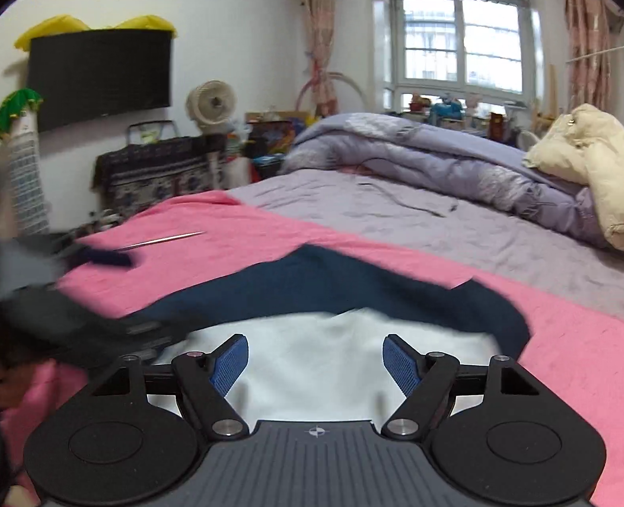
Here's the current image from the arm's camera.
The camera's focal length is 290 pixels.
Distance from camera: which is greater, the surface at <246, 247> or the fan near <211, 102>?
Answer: the fan near <211, 102>
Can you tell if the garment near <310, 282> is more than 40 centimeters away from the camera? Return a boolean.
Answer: false
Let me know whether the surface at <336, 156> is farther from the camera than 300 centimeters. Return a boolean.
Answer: false
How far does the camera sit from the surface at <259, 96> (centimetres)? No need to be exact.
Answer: 218 centimeters
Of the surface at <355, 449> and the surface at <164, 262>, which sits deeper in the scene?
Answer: the surface at <164, 262>
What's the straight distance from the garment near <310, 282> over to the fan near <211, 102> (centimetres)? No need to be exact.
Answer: 151 centimeters
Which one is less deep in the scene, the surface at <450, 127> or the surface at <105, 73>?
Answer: the surface at <105, 73>
